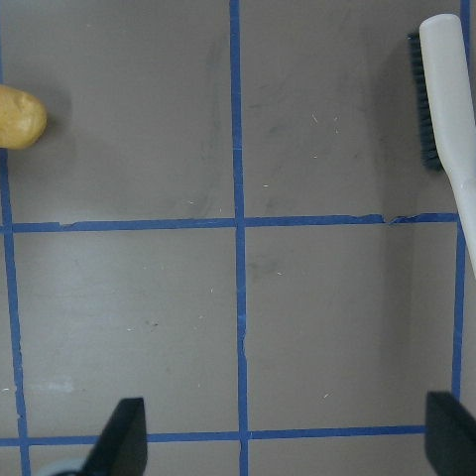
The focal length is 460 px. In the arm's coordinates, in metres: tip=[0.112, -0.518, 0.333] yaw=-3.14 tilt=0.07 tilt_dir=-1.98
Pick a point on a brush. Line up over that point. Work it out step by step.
Brush: at (455, 109)
Spot straight below the gripper: (253, 280)
Gap right in the image ~ 0.189 m
Gap up in the image ~ 0.164 m
Image right, in the arm's axes = (cos(yaw), sin(yaw)) = (cos(-3.14), sin(-3.14)) = (-1.000, -0.002)
Image up, in the arm's axes = (-sin(yaw), cos(yaw)) = (0.002, -1.000)
Move = gap right * image right + gap up * image up = 0.189 * (-1.000, -0.002) + 0.164 * (0.002, -1.000) = (-0.189, -0.164) m
Goal = tip + move = (0.112, -0.518) + (-0.189, -0.164) = (-0.077, -0.682) m
Length of the move = sqrt((-0.189)**2 + (-0.164)**2) = 0.250 m
Lined up before moving (within 0.02 m)? 0.250 >= 0.02, so no
